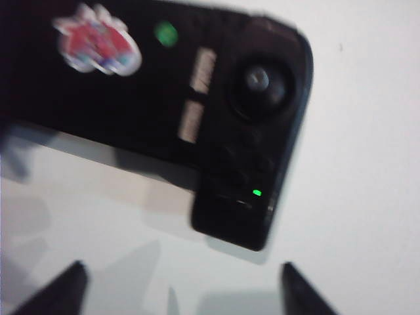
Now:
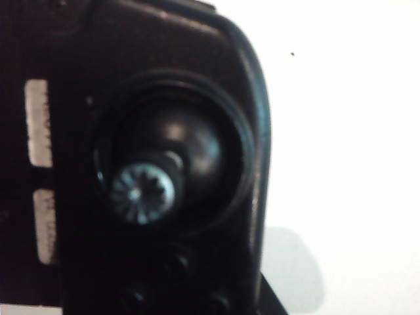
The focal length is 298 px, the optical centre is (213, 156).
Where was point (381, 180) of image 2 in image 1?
[385, 126]
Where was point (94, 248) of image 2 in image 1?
[215, 121]
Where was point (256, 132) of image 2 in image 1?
[303, 67]
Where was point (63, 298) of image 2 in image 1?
[194, 148]
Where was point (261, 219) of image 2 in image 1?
[301, 114]
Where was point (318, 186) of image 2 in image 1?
[342, 127]
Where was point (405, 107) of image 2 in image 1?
[402, 78]
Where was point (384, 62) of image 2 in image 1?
[388, 49]
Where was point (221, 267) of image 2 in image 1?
[277, 136]
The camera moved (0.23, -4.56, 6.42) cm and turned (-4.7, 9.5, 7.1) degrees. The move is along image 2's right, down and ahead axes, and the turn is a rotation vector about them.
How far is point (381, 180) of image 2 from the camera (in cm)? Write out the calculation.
Same point in image 1: (385, 126)
Lens distortion: small
With the camera's turn undone = (385, 126) rotated by (4.7, -9.5, -7.1) degrees = (320, 87)
Parallax in y = 87 − 180 = -93 px
Pixels from centre = 87 − 156 = -69 px
Depth = (focal length × move down − pixels from centre × move ahead) / parallax = (298 × (-4.56) − (-69) × 6.42) / (-93) = (-1358.88 − (-442.98)) / (-93) = -915.9 / (-93) = 9.8 cm
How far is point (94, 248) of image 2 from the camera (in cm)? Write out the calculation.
Same point in image 1: (215, 121)
Lens distortion: small
With the camera's turn undone = (215, 121) rotated by (4.7, -9.5, -7.1) degrees = (159, 98)
Parallax in y = 98 − 248 = -150 px
Pixels from centre = 98 − 156 = -58 px
Depth = (focal length × move down − pixels from centre × move ahead) / parallax = (298 × (-4.56) − (-58) × 6.42) / (-150) = (-1358.88 − (-372.36)) / (-150) = -986.52 / (-150) = 6.6 cm
